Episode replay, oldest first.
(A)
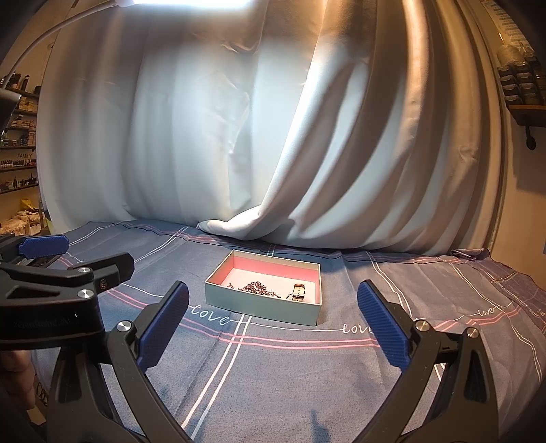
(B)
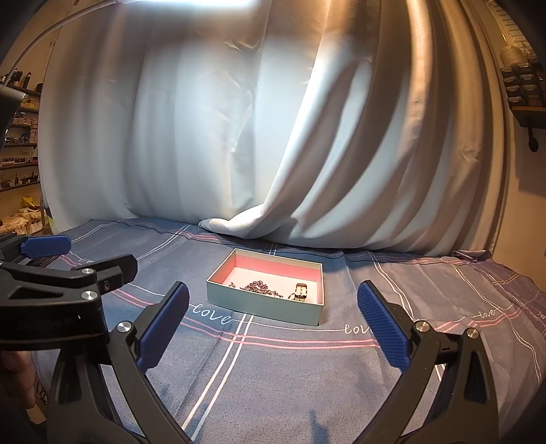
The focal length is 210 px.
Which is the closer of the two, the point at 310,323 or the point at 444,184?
The point at 310,323
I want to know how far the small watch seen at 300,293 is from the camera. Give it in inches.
About 13.0 inches
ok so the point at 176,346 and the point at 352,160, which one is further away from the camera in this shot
The point at 352,160
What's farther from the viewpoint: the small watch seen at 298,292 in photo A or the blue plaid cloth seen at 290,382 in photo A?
The small watch
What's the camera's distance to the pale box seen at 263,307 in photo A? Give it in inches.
About 12.9 inches
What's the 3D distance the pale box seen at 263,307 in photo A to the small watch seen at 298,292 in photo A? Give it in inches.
About 2.5 inches
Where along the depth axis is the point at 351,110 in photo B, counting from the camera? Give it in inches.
About 15.1 inches
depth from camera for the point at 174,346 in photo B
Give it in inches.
About 9.0 inches
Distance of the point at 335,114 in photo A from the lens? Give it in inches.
About 15.7 inches
